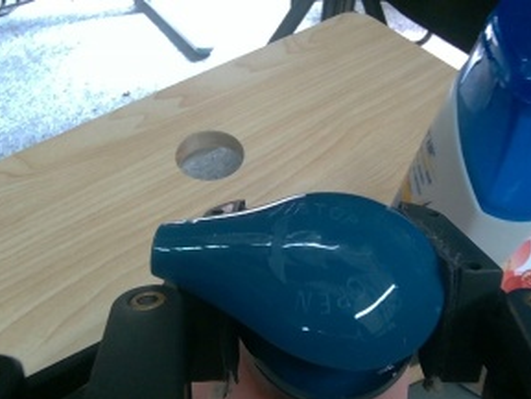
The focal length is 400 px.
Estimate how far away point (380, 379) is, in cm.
8.4
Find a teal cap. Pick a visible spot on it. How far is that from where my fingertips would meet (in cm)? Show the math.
Where the fingertips would meet: pixel (318, 248), depth: about 11.4 cm
Teal cap: pixel (299, 278), depth: about 7.2 cm
Ahead = object depth - fingertip depth = 7.2 - 11.4 = -4.2 cm
Right of the fingertips: about -0.7 cm
Down from the fingertips: about 0.3 cm
Straight-line distance = sqrt(ahead^2 + right^2 + down^2) = sqrt((-4.2)^2 + (-0.7)^2 + 0.3^2) = 4.3 cm
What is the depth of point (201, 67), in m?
1.325
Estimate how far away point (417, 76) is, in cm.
36.8
